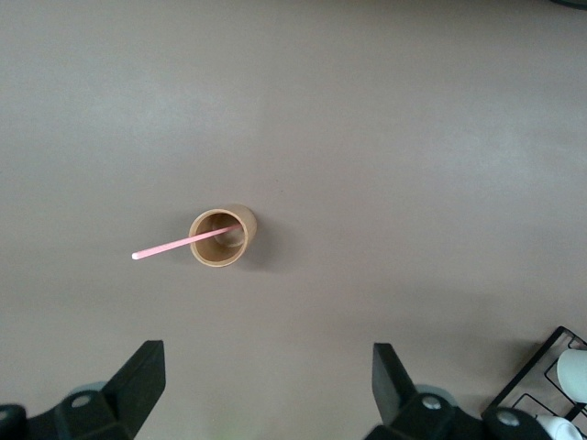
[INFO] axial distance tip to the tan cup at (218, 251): 15.7 inches
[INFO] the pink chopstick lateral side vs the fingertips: Left
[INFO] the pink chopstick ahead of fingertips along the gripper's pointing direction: 10.2 inches
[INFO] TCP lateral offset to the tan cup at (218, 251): Left by 4.2 inches
